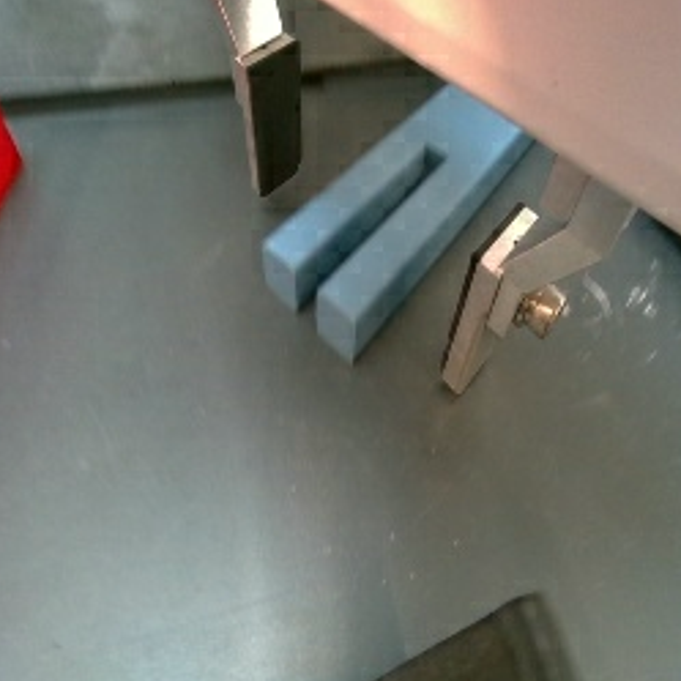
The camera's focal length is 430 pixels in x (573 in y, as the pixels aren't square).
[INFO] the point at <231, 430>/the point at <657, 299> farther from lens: the point at <657, 299>
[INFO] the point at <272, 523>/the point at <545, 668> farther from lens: the point at <272, 523>
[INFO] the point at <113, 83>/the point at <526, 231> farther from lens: the point at <113, 83>
